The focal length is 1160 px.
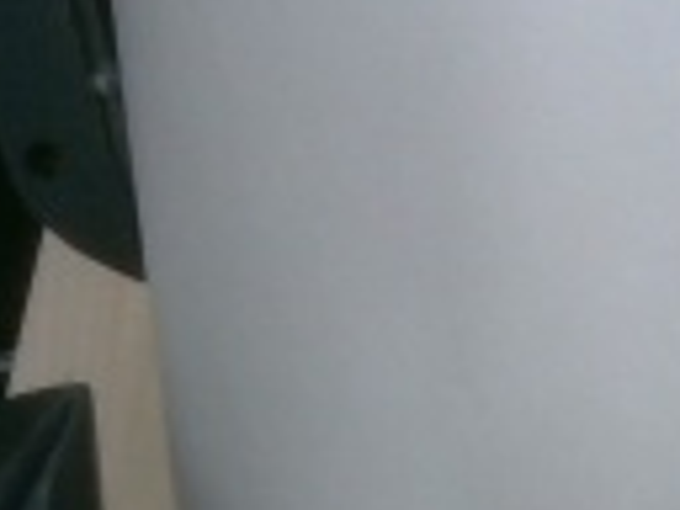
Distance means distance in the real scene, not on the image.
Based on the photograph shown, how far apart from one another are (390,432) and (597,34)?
0.023 m

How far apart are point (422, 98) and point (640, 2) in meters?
0.012

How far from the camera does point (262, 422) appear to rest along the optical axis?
0.064 meters

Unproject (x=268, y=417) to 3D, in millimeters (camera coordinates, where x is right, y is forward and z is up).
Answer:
(-4, 63, -9)

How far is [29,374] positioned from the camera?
21.4cm

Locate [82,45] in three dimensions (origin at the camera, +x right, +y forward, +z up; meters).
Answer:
(-0.020, 0.096, 0.017)

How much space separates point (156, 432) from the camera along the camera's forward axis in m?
0.209

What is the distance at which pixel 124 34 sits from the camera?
85mm

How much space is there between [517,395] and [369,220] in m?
0.012

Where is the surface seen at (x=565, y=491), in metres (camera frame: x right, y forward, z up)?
(0.012, 0.057, -0.012)

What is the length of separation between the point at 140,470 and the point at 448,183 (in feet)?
0.522

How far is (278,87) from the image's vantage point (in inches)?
2.45

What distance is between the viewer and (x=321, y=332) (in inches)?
2.41

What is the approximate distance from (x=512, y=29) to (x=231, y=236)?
0.062 ft

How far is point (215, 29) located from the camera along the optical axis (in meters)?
0.065

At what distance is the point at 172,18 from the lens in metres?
0.068

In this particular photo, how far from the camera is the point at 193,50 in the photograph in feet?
0.217
